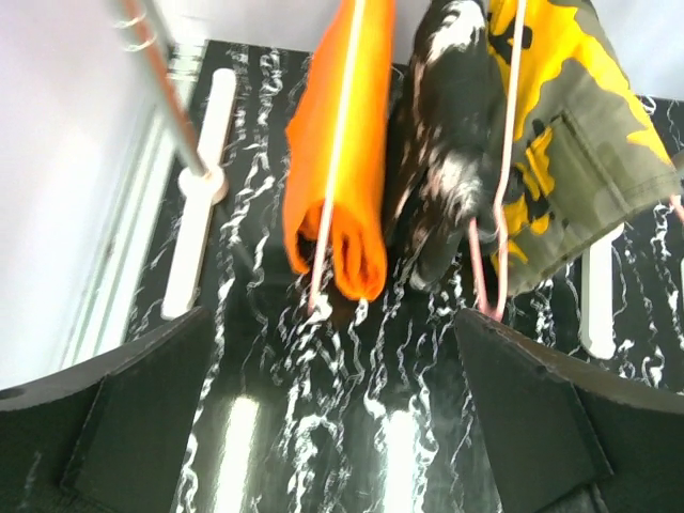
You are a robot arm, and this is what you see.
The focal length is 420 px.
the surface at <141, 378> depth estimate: 9.2 centimetres.
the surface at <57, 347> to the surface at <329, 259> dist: 36.0 centimetres.
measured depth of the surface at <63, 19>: 45.7 centimetres.
